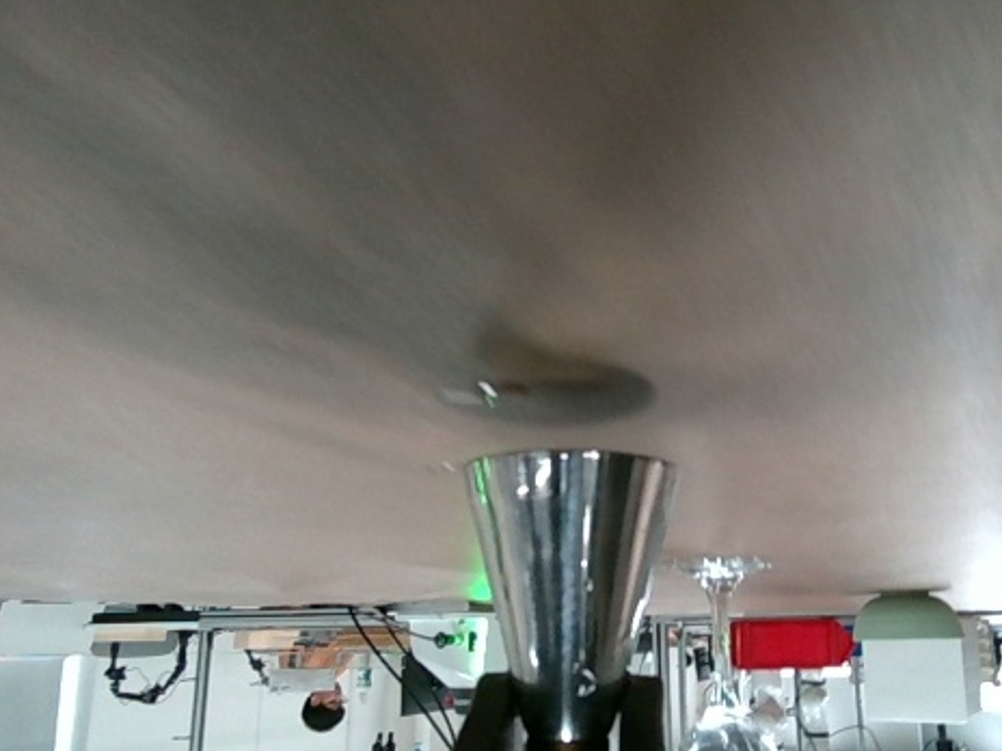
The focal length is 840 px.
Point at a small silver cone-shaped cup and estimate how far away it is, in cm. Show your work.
Location: (573, 521)
Opposite edges: (570, 452), (570, 741)
Span in pixels = 741 - 452 = 289 px
True span ≈ 4.9 cm
Distance = focal length * true span / span in pixels = 840 * 4.9 / 289 = 14.2 cm
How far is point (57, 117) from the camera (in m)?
0.071
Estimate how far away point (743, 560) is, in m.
0.498
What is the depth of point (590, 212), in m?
0.089
